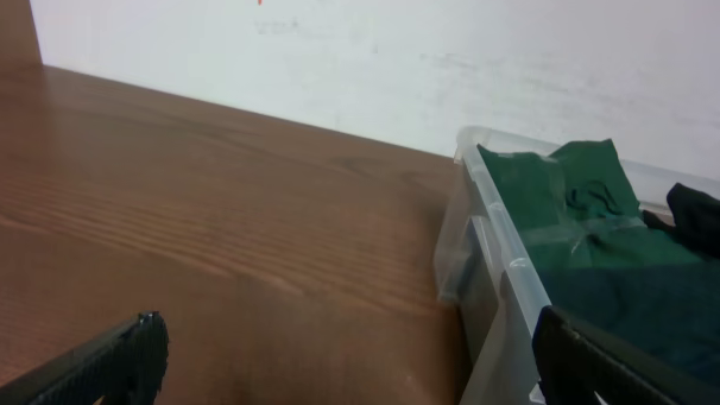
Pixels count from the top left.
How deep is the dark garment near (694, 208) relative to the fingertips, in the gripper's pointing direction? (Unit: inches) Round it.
Around 8in to go.
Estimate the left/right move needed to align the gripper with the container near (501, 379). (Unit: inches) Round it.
3in right, roughly.
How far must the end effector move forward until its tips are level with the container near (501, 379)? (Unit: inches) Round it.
It's 3in.
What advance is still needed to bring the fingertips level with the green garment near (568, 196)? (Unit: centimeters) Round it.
About 19cm.
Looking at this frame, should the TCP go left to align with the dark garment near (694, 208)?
no
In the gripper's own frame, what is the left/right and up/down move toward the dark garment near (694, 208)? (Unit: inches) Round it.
Go 11in right and 3in down.
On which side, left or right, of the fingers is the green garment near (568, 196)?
Right for the green garment near (568, 196).
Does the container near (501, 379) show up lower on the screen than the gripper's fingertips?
Yes.
